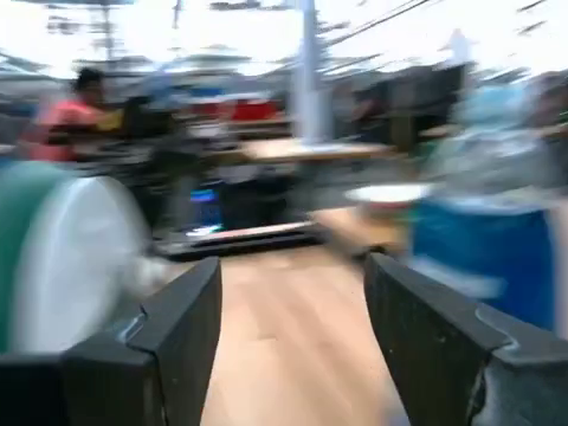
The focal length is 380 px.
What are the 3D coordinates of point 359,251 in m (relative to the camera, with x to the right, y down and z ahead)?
(0.136, 0.070, 0.712)

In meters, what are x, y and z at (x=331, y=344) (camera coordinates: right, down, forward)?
(0.054, 0.151, 0.443)

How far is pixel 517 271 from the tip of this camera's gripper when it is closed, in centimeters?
17.1

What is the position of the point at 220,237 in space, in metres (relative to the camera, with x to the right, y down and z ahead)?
(-0.135, 0.051, 0.802)

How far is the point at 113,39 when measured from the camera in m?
3.41

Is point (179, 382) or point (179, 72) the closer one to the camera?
point (179, 382)

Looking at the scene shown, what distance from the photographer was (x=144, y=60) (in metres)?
3.50

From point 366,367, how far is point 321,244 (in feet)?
1.29

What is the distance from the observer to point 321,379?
386mm

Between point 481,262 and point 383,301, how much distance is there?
16.8 centimetres

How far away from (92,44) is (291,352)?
380.5 cm

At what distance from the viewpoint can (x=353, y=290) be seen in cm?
57.8

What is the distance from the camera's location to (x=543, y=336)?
0.07 m

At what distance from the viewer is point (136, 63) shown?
348.6cm

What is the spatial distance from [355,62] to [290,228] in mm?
3278

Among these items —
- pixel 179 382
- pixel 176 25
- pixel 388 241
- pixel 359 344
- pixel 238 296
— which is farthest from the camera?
pixel 176 25

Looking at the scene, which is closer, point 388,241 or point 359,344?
point 359,344

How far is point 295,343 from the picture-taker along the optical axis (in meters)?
0.45

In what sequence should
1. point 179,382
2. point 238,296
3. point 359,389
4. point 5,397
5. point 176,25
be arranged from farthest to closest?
1. point 176,25
2. point 238,296
3. point 359,389
4. point 179,382
5. point 5,397

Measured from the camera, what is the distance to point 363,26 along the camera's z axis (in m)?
3.68

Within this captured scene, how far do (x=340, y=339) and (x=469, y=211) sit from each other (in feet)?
0.87

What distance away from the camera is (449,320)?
2.80 inches

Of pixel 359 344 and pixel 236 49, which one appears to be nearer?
pixel 359 344

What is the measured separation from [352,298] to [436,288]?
47.8 cm

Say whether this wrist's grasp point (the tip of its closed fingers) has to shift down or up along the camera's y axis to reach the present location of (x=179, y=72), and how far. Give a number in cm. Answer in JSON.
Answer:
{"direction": "up", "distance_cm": 135.4}

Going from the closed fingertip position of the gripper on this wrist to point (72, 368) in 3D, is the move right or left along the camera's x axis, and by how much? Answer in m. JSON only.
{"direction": "left", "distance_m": 0.025}

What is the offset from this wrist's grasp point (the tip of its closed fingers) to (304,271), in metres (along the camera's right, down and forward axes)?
(0.031, 0.081, 0.545)
